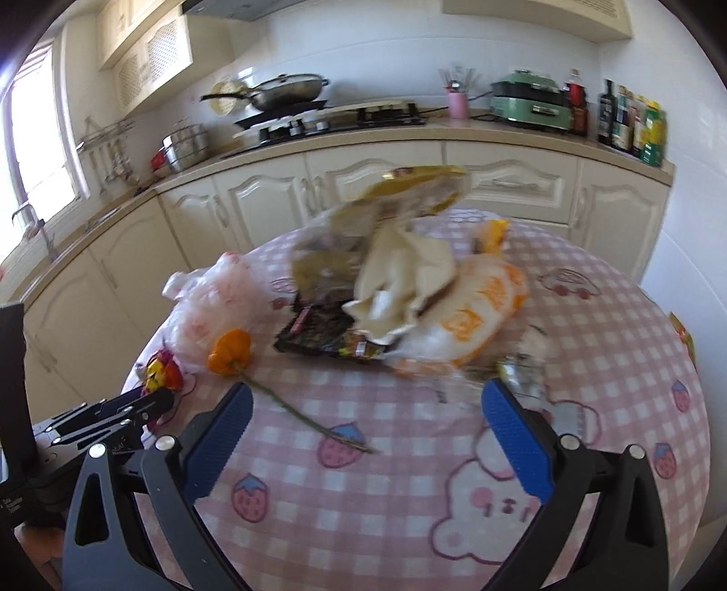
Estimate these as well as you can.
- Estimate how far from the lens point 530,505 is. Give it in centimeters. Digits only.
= 10.1
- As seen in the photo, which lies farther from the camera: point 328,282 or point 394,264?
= point 328,282
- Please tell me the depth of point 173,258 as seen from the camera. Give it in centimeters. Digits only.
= 110.8
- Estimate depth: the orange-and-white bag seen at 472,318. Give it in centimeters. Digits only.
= 15.8
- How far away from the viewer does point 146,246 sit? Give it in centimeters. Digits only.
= 93.6
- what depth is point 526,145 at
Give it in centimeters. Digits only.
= 56.2
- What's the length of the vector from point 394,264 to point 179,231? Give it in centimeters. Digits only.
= 132.2
